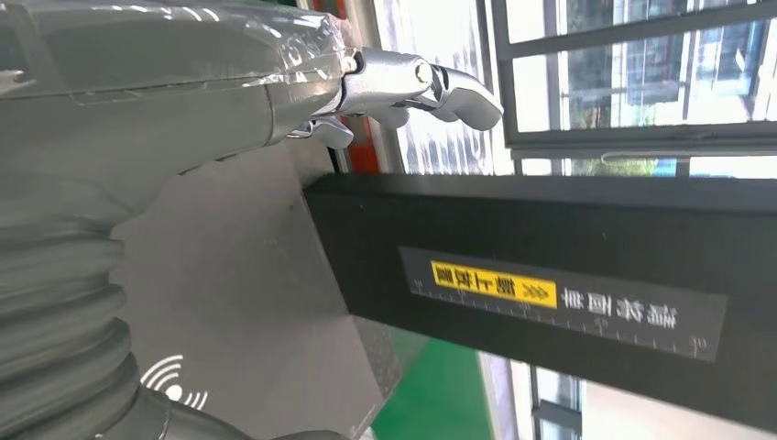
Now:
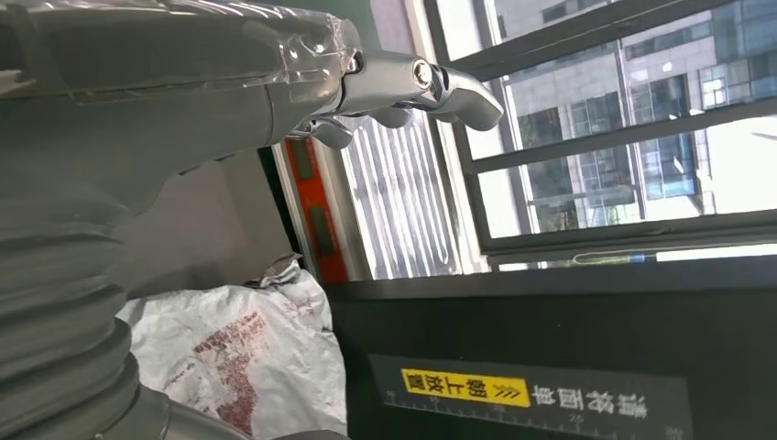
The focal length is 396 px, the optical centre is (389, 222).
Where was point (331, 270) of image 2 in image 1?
[362, 157]
